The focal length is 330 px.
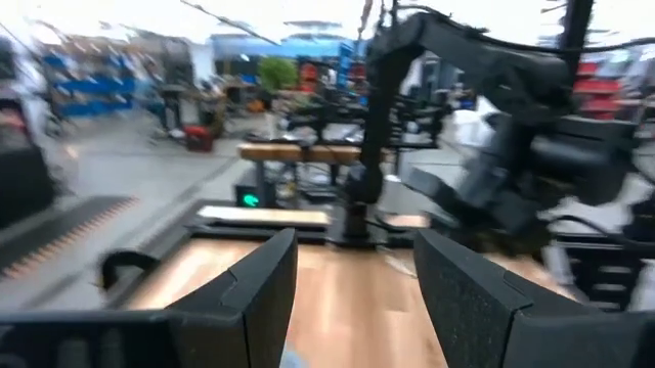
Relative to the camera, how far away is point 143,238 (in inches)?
98.46

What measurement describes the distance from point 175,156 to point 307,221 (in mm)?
4605

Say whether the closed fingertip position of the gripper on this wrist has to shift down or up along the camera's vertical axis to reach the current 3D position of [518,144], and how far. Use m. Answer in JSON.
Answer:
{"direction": "up", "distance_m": 0.063}

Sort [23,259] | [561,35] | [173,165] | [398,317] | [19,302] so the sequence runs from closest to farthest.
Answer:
[398,317]
[561,35]
[19,302]
[23,259]
[173,165]

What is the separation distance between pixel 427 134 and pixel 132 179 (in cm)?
348.5

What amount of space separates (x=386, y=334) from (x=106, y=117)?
19.938 feet

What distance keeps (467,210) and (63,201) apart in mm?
3881

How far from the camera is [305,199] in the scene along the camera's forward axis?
270.7 cm

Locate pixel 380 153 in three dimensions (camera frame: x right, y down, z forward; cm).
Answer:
(9.5, -6.2, 62.2)

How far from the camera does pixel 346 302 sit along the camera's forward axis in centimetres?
53.8

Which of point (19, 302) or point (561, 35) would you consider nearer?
point (561, 35)

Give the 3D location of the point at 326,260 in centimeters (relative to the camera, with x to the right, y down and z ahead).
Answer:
(-0.5, 14.7, 66.3)

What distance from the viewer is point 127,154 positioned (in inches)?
191.70

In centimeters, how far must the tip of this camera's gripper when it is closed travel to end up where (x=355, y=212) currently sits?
58.7

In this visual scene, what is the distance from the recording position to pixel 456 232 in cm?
35.2

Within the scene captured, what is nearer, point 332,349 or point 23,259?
point 332,349

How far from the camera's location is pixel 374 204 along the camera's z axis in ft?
2.290

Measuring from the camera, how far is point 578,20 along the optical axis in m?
0.564

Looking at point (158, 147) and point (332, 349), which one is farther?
point (158, 147)

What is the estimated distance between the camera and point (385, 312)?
518 mm

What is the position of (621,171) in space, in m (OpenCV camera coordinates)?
(0.260, -0.014, 0.292)

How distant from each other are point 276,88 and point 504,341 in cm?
201.6

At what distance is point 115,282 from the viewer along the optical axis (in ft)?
1.884

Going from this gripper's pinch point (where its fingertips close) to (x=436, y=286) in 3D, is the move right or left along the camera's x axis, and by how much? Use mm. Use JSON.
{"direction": "right", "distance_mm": 19}

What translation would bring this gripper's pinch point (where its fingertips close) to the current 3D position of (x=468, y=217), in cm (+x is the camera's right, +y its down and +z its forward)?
(13.8, 1.3, 24.3)

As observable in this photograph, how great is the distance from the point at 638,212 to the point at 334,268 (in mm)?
632

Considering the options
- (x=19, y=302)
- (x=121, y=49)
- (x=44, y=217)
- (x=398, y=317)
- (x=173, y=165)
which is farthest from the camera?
(x=121, y=49)
